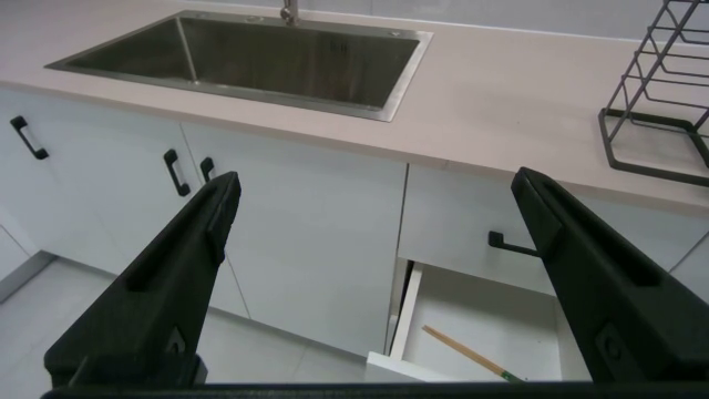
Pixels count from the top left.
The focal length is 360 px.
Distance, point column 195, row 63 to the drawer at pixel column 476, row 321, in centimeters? 96.1 cm.
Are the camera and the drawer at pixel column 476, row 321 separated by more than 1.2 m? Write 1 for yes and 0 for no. 0
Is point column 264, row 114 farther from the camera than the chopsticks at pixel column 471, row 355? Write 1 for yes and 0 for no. 0
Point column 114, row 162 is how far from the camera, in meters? 0.713 m.
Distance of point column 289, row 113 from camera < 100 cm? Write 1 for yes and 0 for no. 1
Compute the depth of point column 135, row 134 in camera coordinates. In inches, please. 25.3 in.
